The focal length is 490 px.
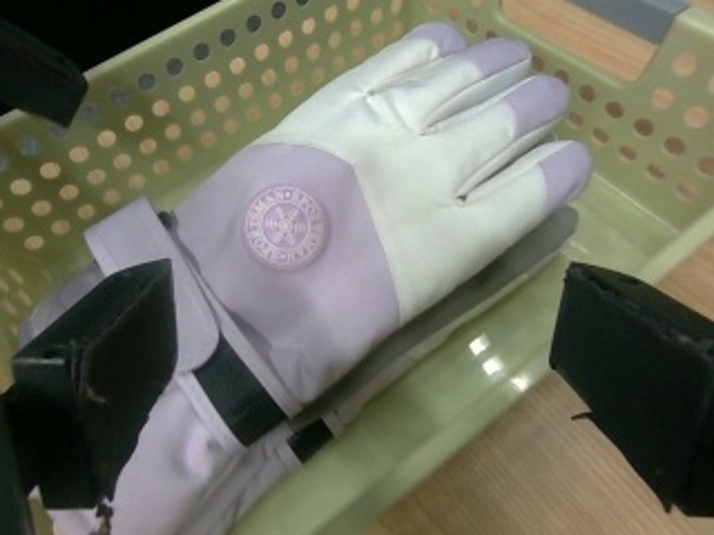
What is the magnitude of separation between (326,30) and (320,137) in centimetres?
11.5

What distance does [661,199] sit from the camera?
0.774 feet

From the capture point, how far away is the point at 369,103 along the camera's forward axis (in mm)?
189

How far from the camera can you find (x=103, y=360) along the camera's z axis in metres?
0.062

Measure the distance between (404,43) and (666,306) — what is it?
176 millimetres

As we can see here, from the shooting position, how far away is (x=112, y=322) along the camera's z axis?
0.208 ft

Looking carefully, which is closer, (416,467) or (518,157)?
(416,467)

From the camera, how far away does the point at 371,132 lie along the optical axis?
0.595ft

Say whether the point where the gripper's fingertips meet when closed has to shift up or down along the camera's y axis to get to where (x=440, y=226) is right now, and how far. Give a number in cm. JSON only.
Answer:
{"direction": "up", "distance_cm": 2.1}

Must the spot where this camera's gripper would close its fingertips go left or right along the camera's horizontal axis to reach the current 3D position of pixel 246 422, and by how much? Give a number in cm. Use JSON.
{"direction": "left", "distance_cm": 3.3}

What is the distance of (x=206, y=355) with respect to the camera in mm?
149

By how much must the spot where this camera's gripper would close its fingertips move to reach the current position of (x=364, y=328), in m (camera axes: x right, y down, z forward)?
(0.003, 0.014, 0.049)

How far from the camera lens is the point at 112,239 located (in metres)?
0.167

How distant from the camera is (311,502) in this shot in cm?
18.7

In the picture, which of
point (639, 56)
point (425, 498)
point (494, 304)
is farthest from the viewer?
point (639, 56)

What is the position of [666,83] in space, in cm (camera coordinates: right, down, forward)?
(12.6, -7.5, 20.9)

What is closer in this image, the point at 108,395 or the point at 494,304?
the point at 108,395

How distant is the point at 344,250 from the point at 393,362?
49 mm

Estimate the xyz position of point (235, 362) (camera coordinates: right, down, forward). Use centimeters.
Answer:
(-3.9, 3.0, 15.1)

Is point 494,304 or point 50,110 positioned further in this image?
point 494,304

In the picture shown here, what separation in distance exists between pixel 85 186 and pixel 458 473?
21.6cm

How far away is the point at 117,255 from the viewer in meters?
0.165

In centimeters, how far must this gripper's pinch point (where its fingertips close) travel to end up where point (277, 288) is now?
5.9

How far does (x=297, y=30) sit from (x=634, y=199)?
0.621 ft

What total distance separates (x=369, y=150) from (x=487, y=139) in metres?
0.045

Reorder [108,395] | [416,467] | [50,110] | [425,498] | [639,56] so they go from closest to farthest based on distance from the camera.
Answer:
[108,395] < [416,467] < [50,110] < [425,498] < [639,56]

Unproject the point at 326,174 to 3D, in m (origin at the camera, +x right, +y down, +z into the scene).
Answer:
(-0.011, -0.033, 0.174)
